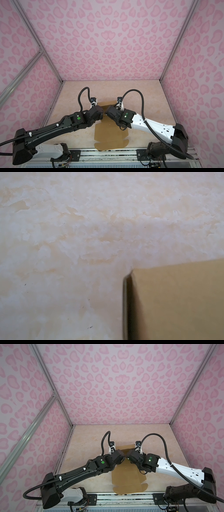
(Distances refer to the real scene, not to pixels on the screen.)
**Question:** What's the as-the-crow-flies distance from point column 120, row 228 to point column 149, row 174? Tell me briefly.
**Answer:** It comes to 205 millimeters.

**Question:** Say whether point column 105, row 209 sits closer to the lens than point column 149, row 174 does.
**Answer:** Yes

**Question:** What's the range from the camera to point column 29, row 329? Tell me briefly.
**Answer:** Estimated at 262 millimeters.

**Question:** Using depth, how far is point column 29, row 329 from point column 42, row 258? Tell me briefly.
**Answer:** 126 millimeters or so.

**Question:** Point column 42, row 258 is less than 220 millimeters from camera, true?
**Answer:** No

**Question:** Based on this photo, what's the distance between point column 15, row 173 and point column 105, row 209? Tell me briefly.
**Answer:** About 241 millimeters.

